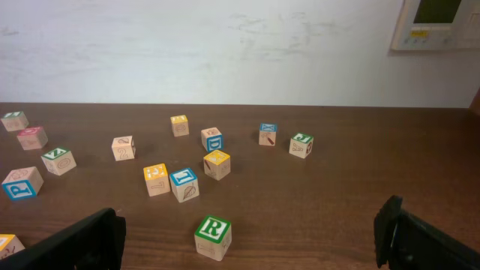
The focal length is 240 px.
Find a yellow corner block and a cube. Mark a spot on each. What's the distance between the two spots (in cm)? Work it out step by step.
Yellow corner block: at (154, 172), depth ≈ 34.2 cm
Cube: at (184, 180), depth ≈ 32.8 cm
Difference across the image ≈ 4.6 cm
Depth difference = 34.2 − 32.8 = 1.4 cm
Straight-line distance = √(difference across the image² + depth difference²) = √(4.6² + 1.4²) = 4.8 cm
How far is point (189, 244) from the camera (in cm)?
27.7
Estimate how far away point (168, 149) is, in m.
0.447
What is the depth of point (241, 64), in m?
0.575
